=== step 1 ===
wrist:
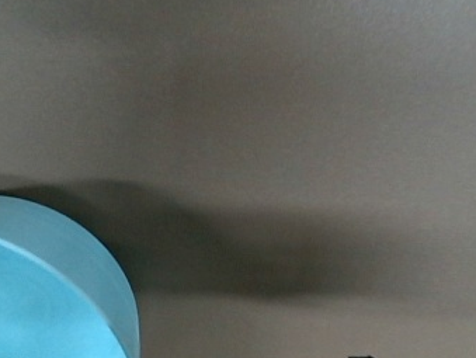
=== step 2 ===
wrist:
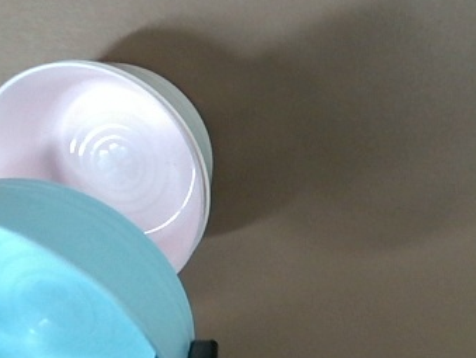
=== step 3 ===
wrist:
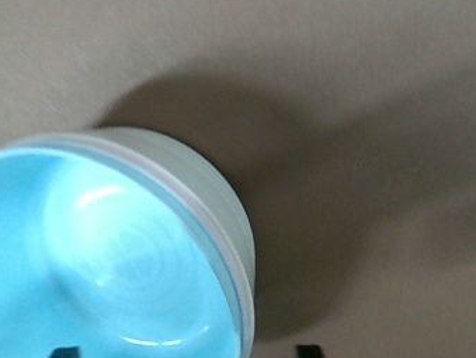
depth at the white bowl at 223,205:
186 millimeters.
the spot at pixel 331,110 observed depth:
189 millimeters.
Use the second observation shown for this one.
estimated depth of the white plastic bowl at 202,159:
241 millimeters.
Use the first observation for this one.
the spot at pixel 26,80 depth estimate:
177 millimeters.
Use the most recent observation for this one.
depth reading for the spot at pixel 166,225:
207 millimeters.
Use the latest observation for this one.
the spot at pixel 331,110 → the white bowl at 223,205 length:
50 millimeters.
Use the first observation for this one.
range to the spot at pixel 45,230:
168 millimeters.
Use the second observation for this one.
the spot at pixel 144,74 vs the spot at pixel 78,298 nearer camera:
The spot at pixel 78,298.
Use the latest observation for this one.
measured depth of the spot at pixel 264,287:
221 millimeters.
